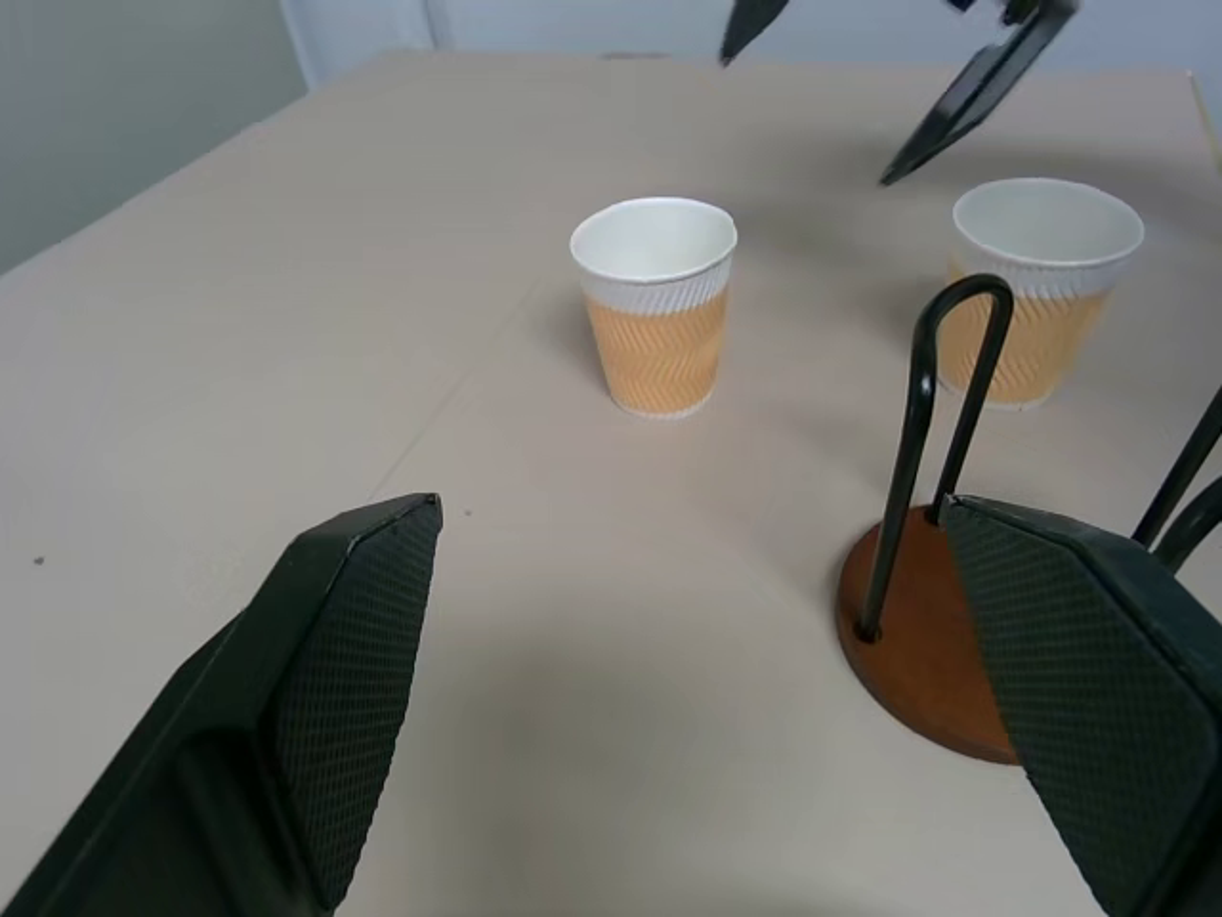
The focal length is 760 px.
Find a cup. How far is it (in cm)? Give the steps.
Location: (652, 256)
Edge pixels: (653, 199), (653, 417)
Size in pixels = 417 - 199 = 218 px
True size ≈ 10.4 cm
Distance = focal length × true size / size in pixels = 760 × 10.4 / 218 = 36.3 cm
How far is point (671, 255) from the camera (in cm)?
35.9
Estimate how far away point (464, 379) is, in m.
0.41
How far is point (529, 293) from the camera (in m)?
0.46
